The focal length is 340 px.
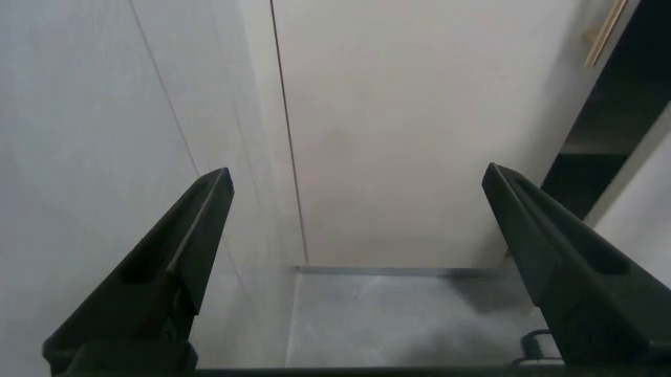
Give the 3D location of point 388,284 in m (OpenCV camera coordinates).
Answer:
(0.132, 0.228, 0.847)

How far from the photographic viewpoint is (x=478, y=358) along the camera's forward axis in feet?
2.430

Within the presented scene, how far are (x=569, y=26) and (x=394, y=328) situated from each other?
0.647m

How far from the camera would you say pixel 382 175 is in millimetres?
604

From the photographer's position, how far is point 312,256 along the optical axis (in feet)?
2.540

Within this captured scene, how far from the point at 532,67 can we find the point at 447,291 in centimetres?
56.3

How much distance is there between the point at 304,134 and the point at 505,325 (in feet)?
2.094

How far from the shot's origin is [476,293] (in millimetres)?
840

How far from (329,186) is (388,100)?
0.651ft

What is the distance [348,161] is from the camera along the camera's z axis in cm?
58.8

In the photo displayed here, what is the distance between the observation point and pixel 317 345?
2.474 ft

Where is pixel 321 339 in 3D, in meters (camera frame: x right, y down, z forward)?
(-0.031, 0.330, 0.762)

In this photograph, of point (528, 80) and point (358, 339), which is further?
point (358, 339)

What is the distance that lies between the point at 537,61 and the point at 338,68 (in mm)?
268

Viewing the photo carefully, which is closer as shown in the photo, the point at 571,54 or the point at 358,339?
the point at 571,54

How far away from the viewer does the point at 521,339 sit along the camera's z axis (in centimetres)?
75.5

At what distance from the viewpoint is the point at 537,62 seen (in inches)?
17.90

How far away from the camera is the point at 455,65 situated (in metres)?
0.467

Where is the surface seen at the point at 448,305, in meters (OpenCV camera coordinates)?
(0.271, 0.271, 0.816)

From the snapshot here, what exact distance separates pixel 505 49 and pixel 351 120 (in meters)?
0.231

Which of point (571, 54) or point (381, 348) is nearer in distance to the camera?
point (571, 54)
